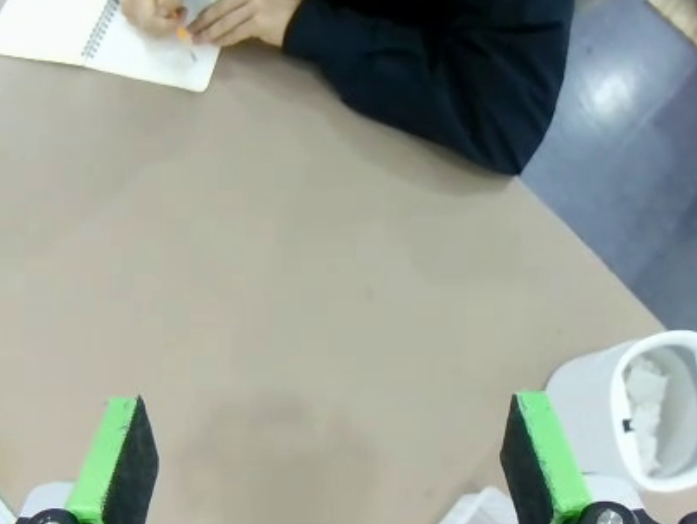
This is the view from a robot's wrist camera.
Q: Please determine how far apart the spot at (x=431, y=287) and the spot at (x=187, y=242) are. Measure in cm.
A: 23.8 centimetres
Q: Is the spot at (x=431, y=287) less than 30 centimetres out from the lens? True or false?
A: false
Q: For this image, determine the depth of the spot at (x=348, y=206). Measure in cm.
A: 61.6 centimetres
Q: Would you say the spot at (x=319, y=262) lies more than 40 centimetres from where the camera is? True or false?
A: true
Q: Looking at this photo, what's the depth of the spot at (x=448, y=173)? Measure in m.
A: 0.641 metres
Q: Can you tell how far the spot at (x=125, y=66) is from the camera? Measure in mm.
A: 624 millimetres
